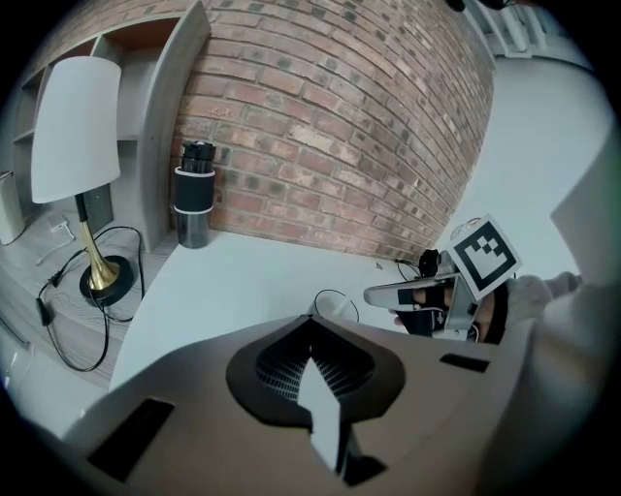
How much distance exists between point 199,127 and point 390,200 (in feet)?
2.207

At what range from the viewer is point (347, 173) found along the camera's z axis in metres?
0.433

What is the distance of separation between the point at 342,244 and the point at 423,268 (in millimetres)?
528

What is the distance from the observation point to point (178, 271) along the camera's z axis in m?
0.250

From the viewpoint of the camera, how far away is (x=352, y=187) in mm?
464

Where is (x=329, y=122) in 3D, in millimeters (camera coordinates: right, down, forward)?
(56, -342, 333)

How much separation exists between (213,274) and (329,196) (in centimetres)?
39.7

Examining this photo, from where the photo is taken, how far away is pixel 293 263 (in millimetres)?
435

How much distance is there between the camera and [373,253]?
0.677 metres

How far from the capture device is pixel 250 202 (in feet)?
1.335

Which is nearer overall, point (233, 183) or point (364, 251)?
point (233, 183)

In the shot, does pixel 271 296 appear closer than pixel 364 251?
Yes

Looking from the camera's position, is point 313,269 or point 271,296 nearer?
point 271,296

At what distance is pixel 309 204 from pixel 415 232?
0.625 m

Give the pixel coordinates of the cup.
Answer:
(334, 306)

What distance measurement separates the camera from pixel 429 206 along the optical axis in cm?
61.4

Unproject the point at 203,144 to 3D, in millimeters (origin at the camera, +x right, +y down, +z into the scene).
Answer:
(-212, -203, 221)

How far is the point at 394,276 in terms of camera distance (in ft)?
2.009
